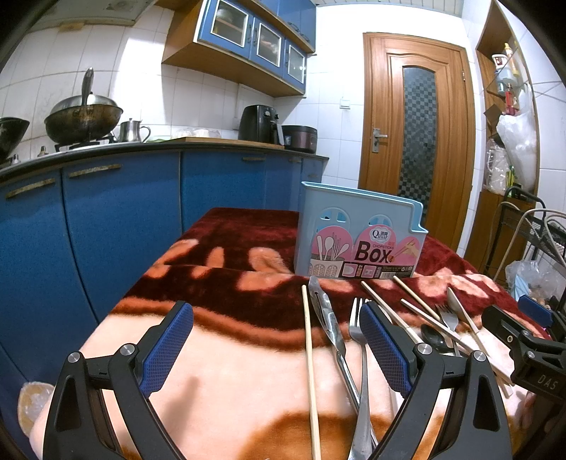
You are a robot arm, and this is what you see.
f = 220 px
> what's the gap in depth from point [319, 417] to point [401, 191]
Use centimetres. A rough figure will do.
124 centimeters
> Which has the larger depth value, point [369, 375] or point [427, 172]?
point [427, 172]
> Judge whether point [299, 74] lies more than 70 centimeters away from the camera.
yes
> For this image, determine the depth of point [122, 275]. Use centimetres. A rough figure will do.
52 centimeters
